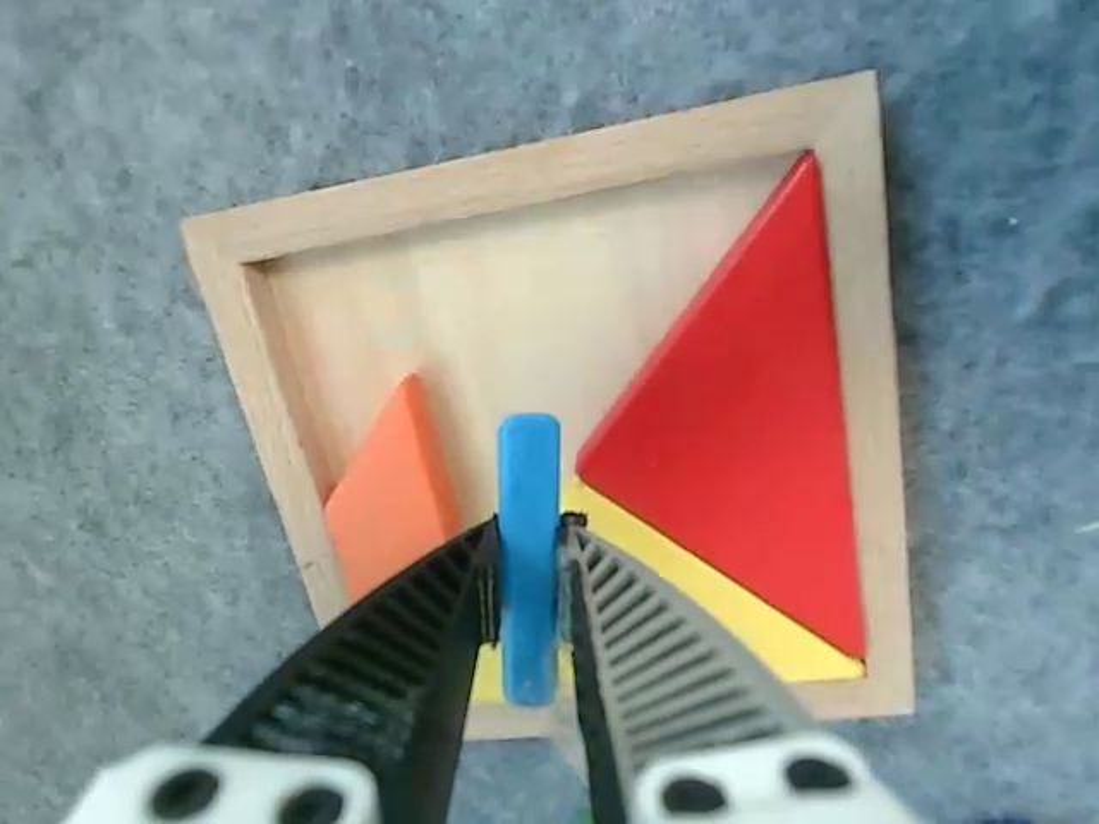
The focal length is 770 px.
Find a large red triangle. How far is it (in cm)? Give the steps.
Pixel: (747, 411)
Edges: (594, 431), (842, 406)
Span in the image = √((842 - 594)² + (431 - 406)²) = 249 px
Real span ≈ 4.3 cm
Depth = focal length · real span / span in the image = 770 · 4.3 / 249 = 13.3 cm
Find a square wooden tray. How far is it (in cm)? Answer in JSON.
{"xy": [550, 170], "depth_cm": 13.0}
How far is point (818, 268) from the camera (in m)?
0.126
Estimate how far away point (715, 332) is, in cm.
13.2
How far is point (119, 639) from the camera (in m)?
0.191
